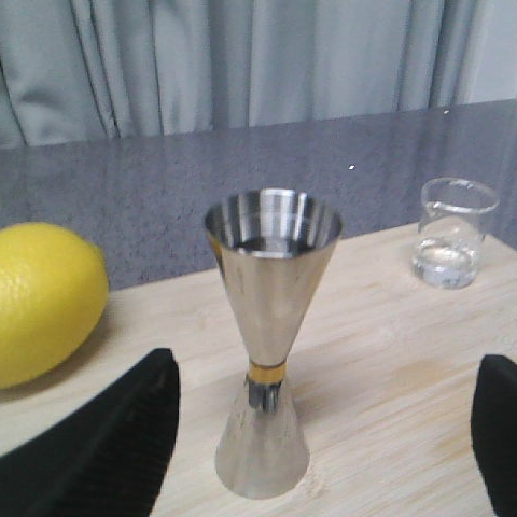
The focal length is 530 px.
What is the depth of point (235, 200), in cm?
19.0
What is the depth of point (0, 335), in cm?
22.6
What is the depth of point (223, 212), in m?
0.183
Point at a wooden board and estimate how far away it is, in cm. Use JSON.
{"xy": [389, 349], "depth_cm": 30.4}
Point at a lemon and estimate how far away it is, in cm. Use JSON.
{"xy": [46, 280], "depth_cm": 23.8}
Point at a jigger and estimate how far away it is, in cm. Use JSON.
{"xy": [271, 236], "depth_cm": 19.2}
